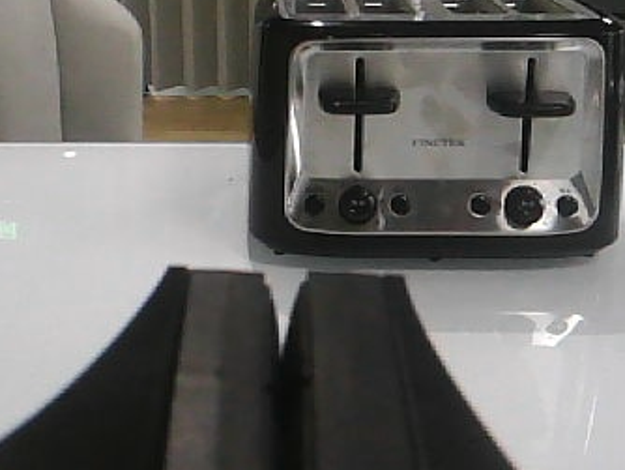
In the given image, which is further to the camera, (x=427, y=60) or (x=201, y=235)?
(x=201, y=235)

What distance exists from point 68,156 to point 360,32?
0.41 meters

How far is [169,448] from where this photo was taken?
8.2 cm

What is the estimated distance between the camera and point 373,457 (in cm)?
8.1

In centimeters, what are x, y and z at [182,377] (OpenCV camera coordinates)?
(-1.3, 1.4, 9.2)

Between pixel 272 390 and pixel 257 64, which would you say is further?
pixel 257 64

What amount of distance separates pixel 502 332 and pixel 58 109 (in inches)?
49.51

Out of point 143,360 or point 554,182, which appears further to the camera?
point 554,182

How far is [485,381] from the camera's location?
20.59 inches

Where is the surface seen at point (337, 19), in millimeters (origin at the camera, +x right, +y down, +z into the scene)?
(18, -147, 617)

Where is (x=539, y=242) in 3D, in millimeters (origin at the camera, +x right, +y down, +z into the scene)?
(158, 4, 651)

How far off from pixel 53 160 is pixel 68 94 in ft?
2.63

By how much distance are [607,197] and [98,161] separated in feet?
1.57

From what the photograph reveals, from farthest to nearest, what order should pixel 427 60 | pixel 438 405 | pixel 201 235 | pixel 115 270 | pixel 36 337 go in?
pixel 201 235, pixel 115 270, pixel 427 60, pixel 36 337, pixel 438 405

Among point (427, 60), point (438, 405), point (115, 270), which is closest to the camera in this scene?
point (438, 405)

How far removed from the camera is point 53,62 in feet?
5.35

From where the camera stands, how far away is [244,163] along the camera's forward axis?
882 mm

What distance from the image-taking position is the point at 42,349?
1.800ft

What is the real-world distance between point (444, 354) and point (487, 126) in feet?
0.56

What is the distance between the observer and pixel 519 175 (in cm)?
64.3

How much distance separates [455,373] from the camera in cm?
53.1

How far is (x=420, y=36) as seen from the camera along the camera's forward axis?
1.990ft

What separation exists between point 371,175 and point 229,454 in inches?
22.17
